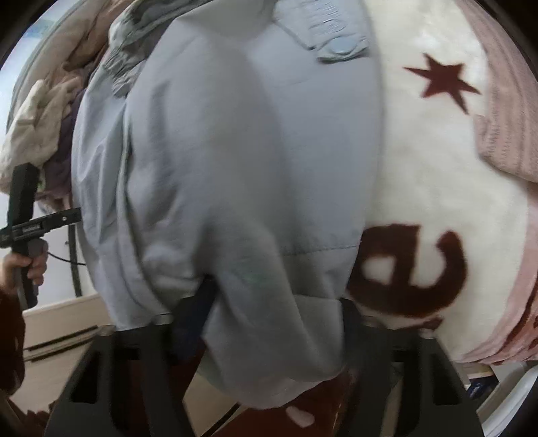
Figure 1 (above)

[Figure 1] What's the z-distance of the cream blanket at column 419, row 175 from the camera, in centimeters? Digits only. 9.4
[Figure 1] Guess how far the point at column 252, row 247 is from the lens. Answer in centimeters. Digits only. 9.2
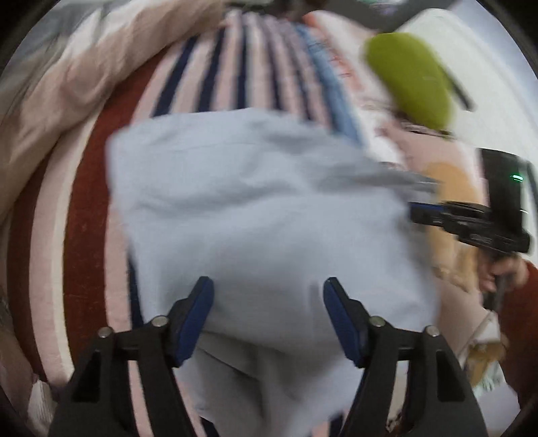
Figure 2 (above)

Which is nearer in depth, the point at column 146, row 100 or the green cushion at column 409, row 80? point at column 146, row 100
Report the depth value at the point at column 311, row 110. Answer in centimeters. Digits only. 36.7
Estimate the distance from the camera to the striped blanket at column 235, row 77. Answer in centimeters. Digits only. 33.2
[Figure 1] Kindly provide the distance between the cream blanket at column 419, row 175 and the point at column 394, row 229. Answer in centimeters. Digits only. 3.8
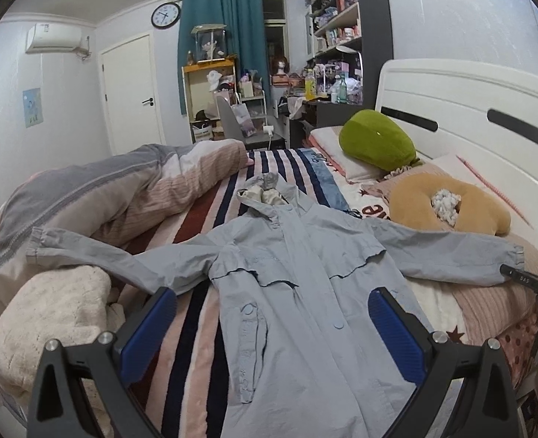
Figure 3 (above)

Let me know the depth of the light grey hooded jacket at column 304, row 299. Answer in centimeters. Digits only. 41.1
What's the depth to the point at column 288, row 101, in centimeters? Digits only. 222.6
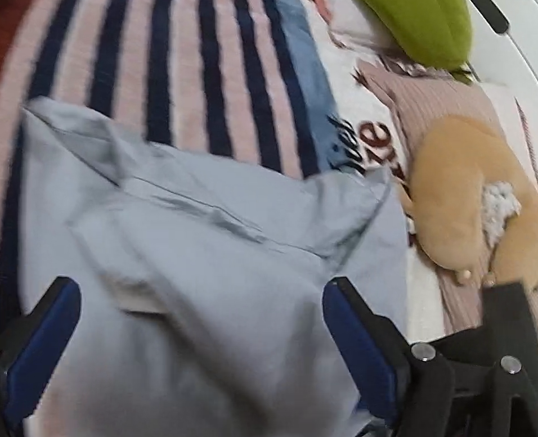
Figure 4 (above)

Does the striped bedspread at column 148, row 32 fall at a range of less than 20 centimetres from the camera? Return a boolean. False
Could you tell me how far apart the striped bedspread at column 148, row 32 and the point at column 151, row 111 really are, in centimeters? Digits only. 13.9
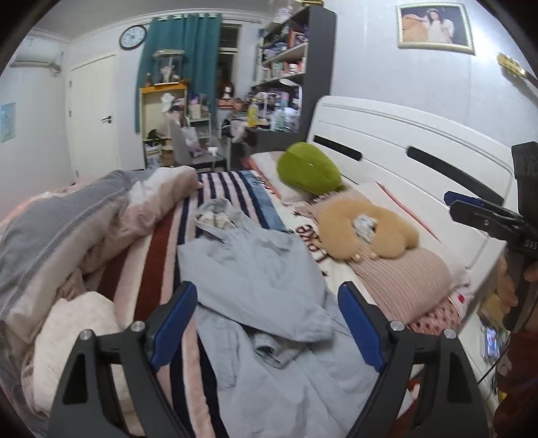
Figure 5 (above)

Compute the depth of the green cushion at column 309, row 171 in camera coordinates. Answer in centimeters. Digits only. 96.9
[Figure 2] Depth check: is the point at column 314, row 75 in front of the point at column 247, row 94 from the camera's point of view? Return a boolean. False
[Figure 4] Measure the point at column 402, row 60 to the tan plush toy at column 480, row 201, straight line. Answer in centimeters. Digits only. 35.6
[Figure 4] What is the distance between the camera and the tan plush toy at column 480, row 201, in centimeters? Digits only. 47.8
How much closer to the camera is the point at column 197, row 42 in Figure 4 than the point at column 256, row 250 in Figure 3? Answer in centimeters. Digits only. 8.1
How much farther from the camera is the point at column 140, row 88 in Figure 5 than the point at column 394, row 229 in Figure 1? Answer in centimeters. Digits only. 173.9
